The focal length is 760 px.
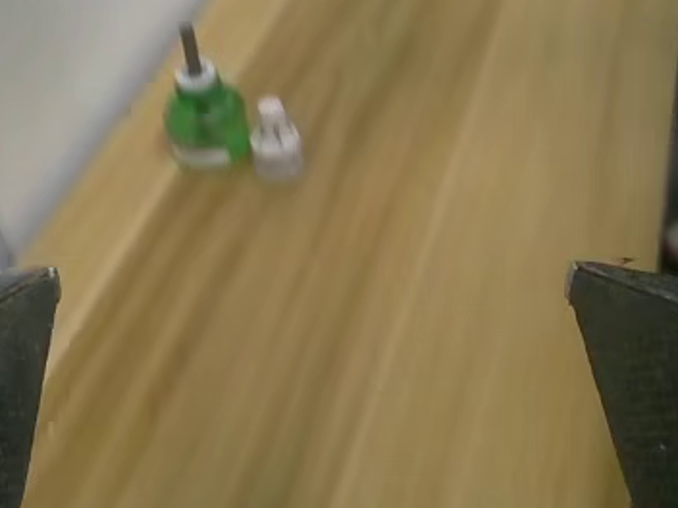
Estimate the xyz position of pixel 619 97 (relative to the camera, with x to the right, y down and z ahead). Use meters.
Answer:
(0.148, -0.084, 0.422)

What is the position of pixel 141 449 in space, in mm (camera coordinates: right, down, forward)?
(-82, 80, 308)

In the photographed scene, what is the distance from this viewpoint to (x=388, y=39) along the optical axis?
466mm

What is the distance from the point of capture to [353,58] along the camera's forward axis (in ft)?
1.497

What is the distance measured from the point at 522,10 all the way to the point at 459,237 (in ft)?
0.606

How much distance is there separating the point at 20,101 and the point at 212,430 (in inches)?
7.36

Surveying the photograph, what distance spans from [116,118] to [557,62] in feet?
0.845

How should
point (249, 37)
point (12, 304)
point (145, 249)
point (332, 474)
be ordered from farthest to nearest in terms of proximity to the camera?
point (249, 37) > point (145, 249) > point (332, 474) > point (12, 304)

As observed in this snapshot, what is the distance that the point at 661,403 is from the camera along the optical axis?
0.284 ft

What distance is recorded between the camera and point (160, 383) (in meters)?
0.326

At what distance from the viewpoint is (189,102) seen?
0.386 meters

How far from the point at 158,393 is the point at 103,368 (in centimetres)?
3.0

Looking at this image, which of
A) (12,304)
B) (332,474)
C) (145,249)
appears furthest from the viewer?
(145,249)

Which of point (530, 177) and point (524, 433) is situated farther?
point (530, 177)

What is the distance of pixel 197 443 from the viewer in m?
0.309

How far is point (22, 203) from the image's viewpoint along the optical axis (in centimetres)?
37.6

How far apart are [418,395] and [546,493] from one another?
60 mm

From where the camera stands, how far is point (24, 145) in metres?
0.368

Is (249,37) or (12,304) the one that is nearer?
(12,304)

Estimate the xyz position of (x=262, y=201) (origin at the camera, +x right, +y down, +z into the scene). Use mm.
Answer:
(-40, -28, 389)

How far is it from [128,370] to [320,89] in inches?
7.93

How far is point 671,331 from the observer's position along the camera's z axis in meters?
0.085

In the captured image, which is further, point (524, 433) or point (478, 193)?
point (478, 193)
